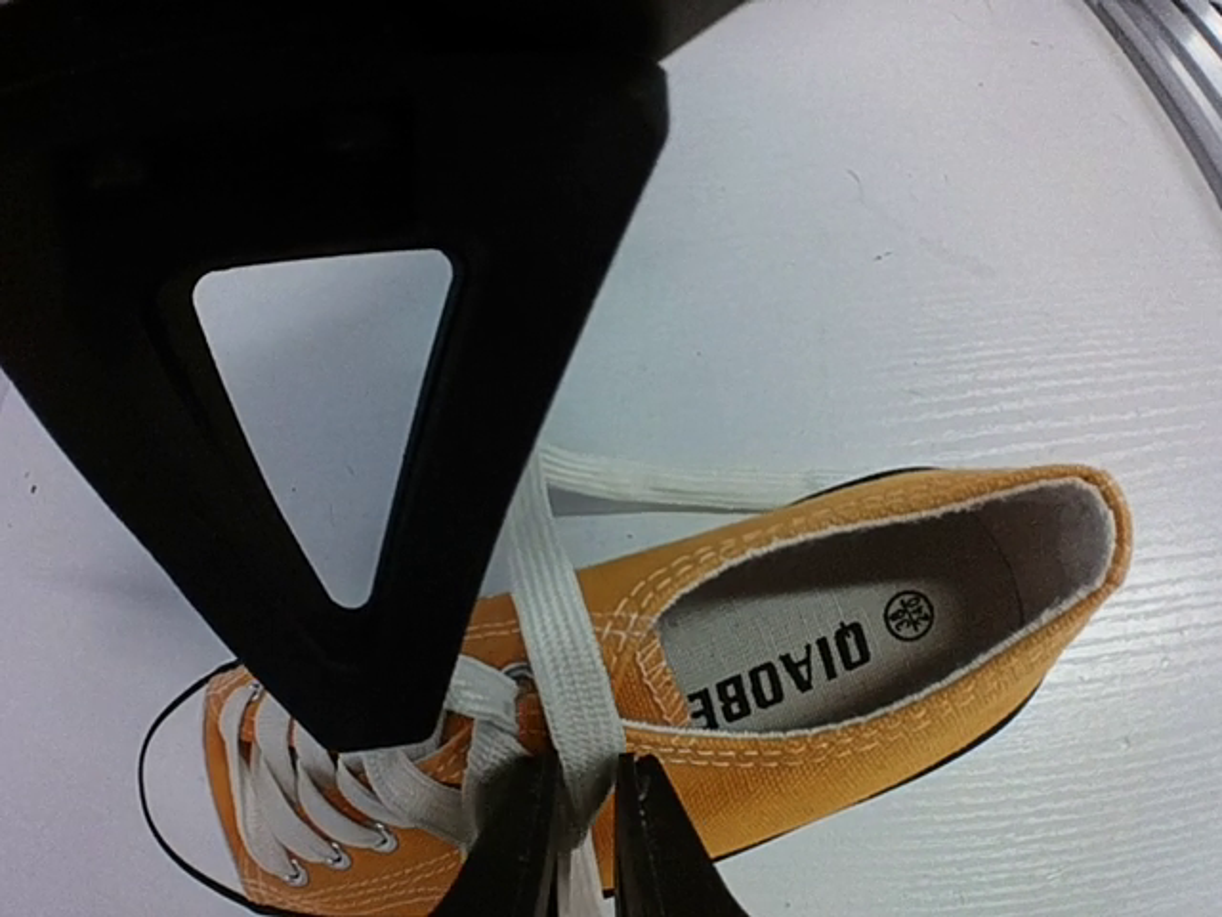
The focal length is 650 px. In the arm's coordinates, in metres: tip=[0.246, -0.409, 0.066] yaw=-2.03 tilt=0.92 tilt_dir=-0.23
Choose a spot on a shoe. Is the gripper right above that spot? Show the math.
Shoe: at (898, 715)
Going straight down, the gripper lands at: (596, 775)
Offset right in the picture ~ 0.048 m
Offset up in the picture ~ 0.006 m
Picture right, in the arm's axes = (cos(yaw), sin(yaw)) = (cos(-2.03), sin(-2.03)) = (-0.443, -0.896)
Picture up, in the arm's axes = (-sin(yaw), cos(yaw)) = (0.896, -0.443)
Move = offset right * picture right + offset up * picture up = 0.048 * (-0.443, -0.896) + 0.006 * (0.896, -0.443) = (-0.016, -0.046) m
New position = tip + move = (0.246, -0.409) + (-0.016, -0.046) = (0.230, -0.455) m
Length of the move = sqrt((-0.016)**2 + (-0.046)**2) = 0.049 m
Lined up (within 0.02 m)? 0.049 >= 0.02, so no
